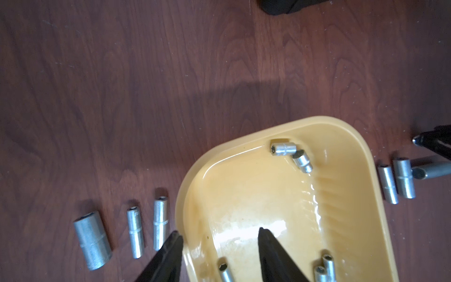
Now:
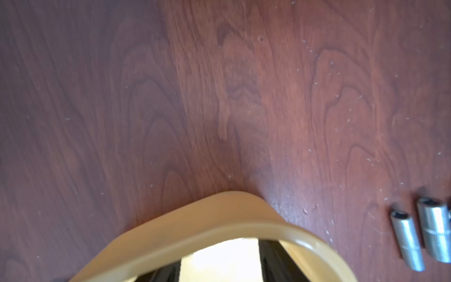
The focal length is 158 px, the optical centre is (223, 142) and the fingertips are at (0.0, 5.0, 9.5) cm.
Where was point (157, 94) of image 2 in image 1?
[244, 69]
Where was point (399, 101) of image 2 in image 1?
[381, 95]
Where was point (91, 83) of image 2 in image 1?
[205, 56]
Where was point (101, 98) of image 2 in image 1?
[209, 66]
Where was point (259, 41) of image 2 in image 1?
[305, 47]
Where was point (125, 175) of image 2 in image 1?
[217, 118]
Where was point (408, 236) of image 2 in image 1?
[387, 179]
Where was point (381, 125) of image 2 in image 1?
[371, 108]
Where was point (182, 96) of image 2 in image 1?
[259, 72]
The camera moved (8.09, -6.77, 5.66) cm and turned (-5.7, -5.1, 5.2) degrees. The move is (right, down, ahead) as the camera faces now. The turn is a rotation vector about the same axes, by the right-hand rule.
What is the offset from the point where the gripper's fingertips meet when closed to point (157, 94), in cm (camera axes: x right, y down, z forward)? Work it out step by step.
In image 1: (244, 69)
Lens distortion: small
With the camera's turn undone = (244, 69) rotated by (5.7, 5.1, -5.2) degrees = (252, 45)
Shift in x = 252 - 157 = 95 px
Pixels from centre = 252 - 223 = 29 px
Depth = (focal length * move right - pixels from centre * move ahead) / shift = (158 * 8.09 - 29 * 5.66) / 95 = (1278.22 - 164.14) / 95 = 1114.08 / 95 = 11.7 cm
Right of the camera ~ -4.9 cm
Down from the camera ~ -3.4 cm
From the fingertips = (right, down, depth) - fingertips = (-4.9, -3.4, 11.7) - (0.0, 5.0, 9.5) = (-4.9, -8.4, 2.2) cm
If I closed now, would that point be between the fingertips? no
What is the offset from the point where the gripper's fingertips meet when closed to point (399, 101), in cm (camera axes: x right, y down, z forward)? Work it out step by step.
In image 1: (381, 95)
Lens distortion: small
With the camera's turn undone = (381, 95) rotated by (5.7, 5.1, -5.2) degrees = (413, 54)
Shift in y = 54 - 101 = -47 px
Pixels from centre = 54 - 142 = -88 px
Depth = (focal length * move down - pixels from centre * move ahead) / shift = (158 * (-6.77) - (-88) * 5.66) / (-47) = (-1069.66 - (-498.08)) / (-47) = -571.58 / (-47) = 12.2 cm
Right of the camera ~ 13.7 cm
Down from the camera ~ -3.0 cm
From the fingertips = (right, down, depth) - fingertips = (13.7, -3.0, 12.2) - (0.0, 5.0, 9.5) = (13.7, -8.0, 2.7) cm
If I closed now, would that point be between the fingertips? no
